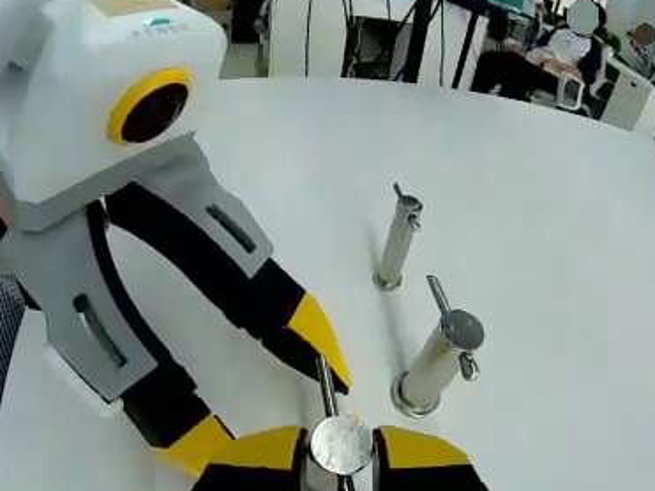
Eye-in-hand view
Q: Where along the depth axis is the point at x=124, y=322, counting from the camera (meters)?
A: The depth is 0.103 meters.
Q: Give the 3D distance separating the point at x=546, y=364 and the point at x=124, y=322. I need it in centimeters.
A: About 22.8 centimeters, straight-line.
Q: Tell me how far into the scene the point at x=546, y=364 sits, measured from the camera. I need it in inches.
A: Looks like 7.7 inches.
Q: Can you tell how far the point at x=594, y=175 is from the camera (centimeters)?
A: Close to 40.2 centimeters.
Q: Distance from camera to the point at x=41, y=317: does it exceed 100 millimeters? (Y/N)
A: Y
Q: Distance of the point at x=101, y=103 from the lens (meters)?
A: The depth is 0.072 meters.
